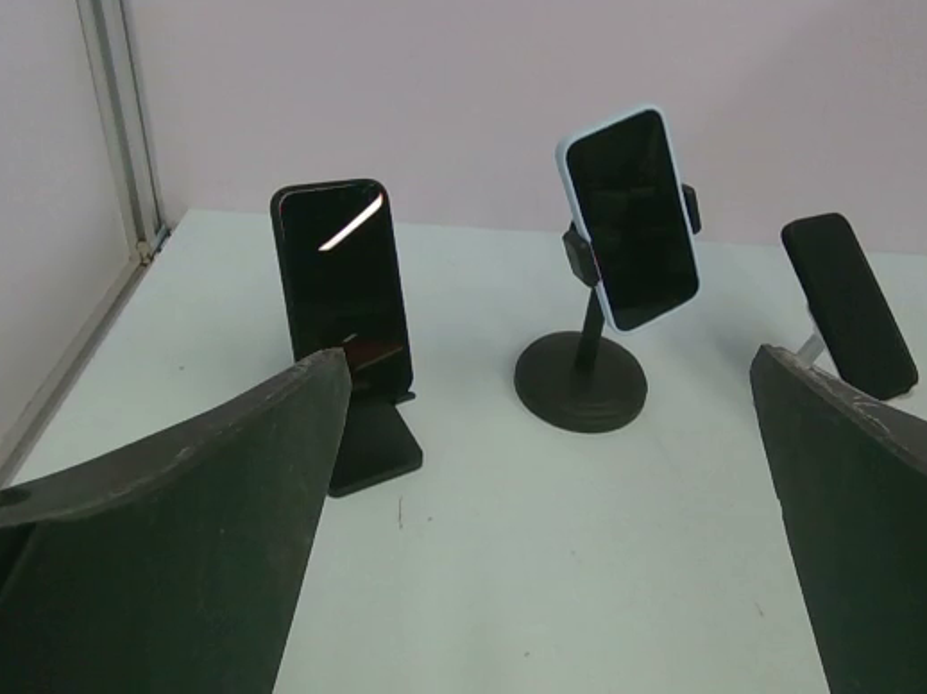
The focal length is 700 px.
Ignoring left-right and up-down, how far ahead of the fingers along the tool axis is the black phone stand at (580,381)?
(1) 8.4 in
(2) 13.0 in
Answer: (1)
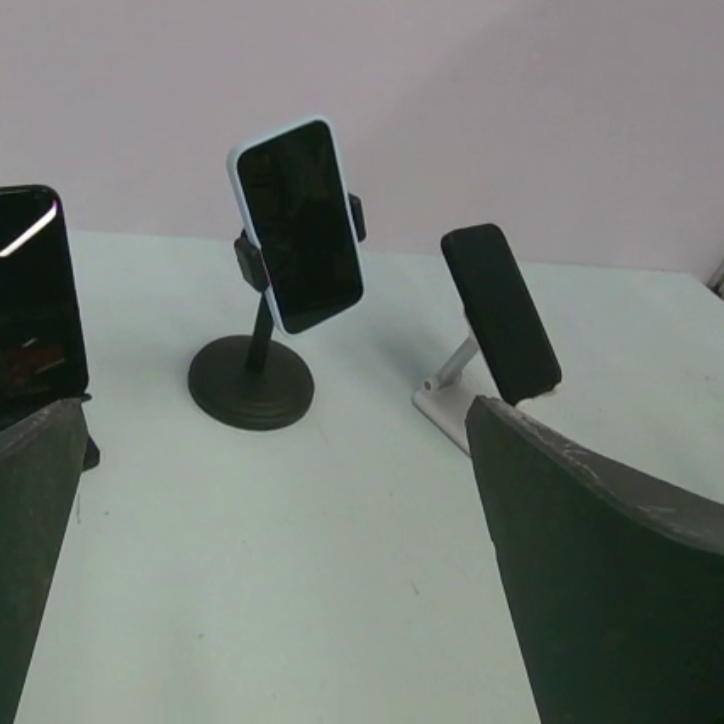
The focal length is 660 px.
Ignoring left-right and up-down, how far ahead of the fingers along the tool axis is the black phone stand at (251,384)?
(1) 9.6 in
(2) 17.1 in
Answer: (1)
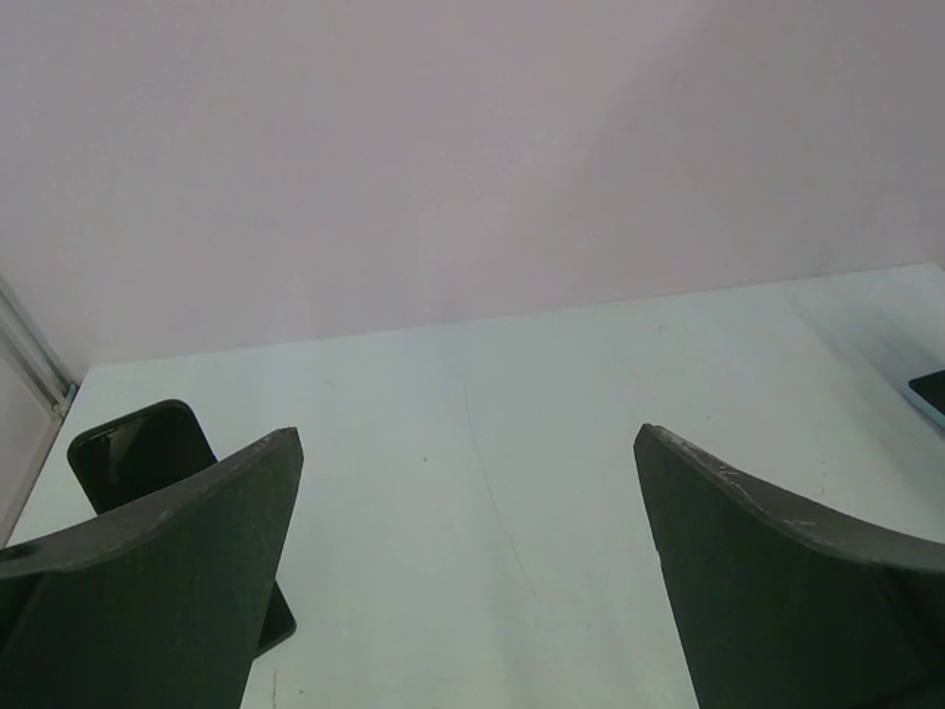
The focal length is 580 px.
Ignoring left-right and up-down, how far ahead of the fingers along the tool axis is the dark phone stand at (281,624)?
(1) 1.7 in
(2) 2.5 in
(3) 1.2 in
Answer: (1)
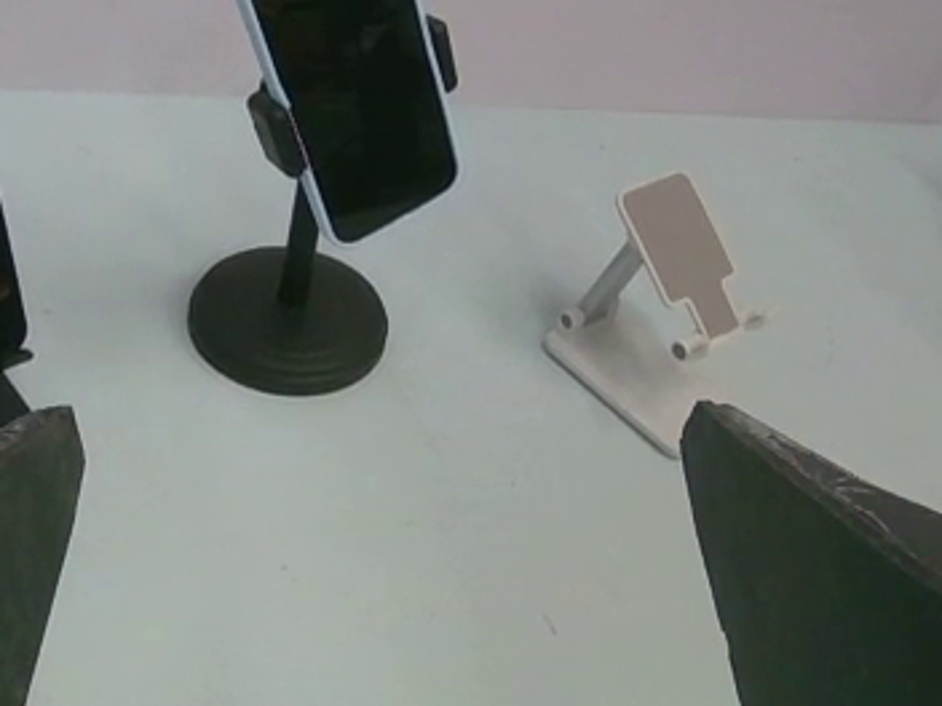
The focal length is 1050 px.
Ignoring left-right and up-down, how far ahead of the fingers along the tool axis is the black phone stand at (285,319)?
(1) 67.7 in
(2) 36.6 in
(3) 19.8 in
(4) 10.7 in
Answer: (4)
